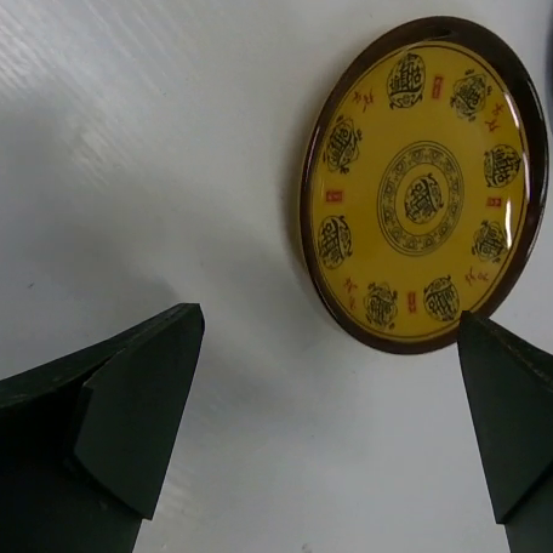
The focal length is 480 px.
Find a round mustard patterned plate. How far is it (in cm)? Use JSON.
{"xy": [425, 174], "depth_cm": 22.2}
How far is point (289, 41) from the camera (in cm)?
17.5
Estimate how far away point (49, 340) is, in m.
0.15
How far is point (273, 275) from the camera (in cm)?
19.4
